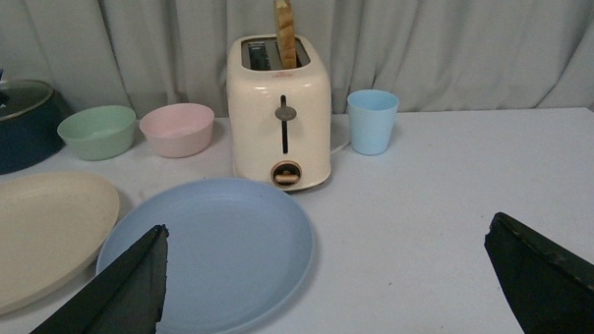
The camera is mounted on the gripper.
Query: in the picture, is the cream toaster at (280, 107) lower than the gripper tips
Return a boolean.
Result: False
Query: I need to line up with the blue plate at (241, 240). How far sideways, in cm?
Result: left: 5.3
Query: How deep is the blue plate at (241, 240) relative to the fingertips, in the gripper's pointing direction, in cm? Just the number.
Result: 25.8
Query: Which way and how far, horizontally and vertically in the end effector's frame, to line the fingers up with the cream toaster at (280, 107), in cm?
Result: left: 0.8, down: 12.5
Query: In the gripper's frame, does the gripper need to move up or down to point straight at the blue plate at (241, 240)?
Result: down
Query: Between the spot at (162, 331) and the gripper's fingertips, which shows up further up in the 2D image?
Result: The gripper's fingertips
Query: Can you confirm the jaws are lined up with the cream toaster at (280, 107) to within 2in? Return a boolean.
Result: False
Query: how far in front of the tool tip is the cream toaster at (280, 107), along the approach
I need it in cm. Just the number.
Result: 33.3
